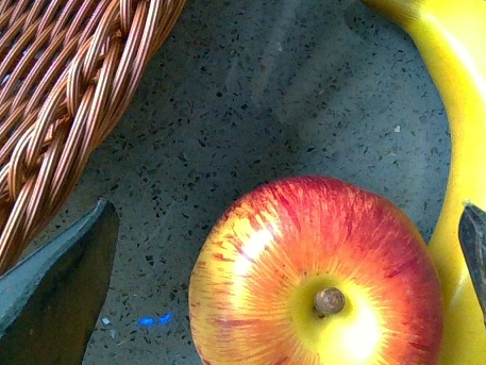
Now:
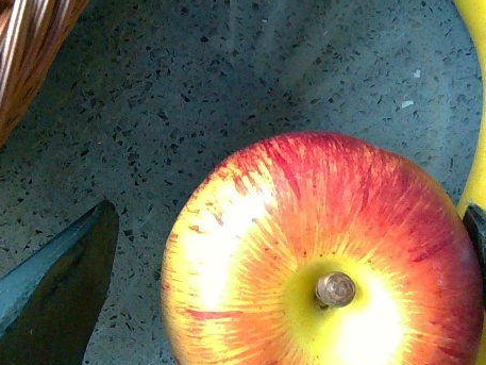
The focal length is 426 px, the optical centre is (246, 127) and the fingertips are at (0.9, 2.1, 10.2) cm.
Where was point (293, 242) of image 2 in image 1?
[296, 265]
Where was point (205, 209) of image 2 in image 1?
[227, 241]
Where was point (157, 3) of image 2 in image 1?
[181, 62]
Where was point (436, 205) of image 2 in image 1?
[404, 233]
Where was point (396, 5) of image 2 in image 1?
[380, 71]
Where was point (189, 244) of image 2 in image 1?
[215, 269]
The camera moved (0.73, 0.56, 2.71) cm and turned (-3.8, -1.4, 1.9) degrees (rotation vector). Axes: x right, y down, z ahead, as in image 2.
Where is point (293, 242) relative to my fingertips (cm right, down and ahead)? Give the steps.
Same point in image 1: (296, 265)
Lens distortion: small
Without the rotation = (296, 265) rotated by (3.8, 1.4, -1.9) degrees = (310, 233)
Shift in x = 310 - 293 = 17 px
Pixels from centre = 310 - 246 = 64 px
Depth = (focal length * move right - pixels from centre * move ahead) / shift = (426 * 0.73 - 64 * 2.71) / 17 = (310.98 - 173.44) / 17 = 137.54 / 17 = 8.1 cm
Right of the camera = (x - centre x) * depth / focal length = (293 - 246) * 8.1 / 426 = 0.9 cm
Down from the camera = (y - centre y) * depth / focal length = (242 - 127) * 8.1 / 426 = 2.2 cm
Offset = (right, down, depth) - fingertips = (0.9, 2.2, 8.1) - (0.9, 2.1, 10.2) = (0.0, 0.1, -2.1) cm
Between the fingers? yes
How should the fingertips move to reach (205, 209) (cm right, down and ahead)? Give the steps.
Same point in image 1: (227, 241)
Lens distortion: small
Without the rotation = (227, 241) rotated by (3.8, 1.4, -1.9) degrees = (241, 212)
Shift in x = 241 - 205 = 36 px
Pixels from centre = 241 - 246 = -5 px
Depth = (focal length * move right - pixels from centre * move ahead) / shift = (426 * 0.73 - (-5) * 2.71) / 36 = (310.98 - (-13.55)) / 36 = 324.53 / 36 = 9.0 cm
Right of the camera = (x - centre x) * depth / focal length = (205 - 246) * 9.0 / 426 = -0.9 cm
Down from the camera = (y - centre y) * depth / focal length = (209 - 127) * 9.0 / 426 = 1.7 cm
Offset = (right, down, depth) - fingertips = (-0.9, 1.7, 9.0) - (0.9, 2.1, 10.2) = (-1.8, -0.4, -1.2) cm
Between the fingers? yes
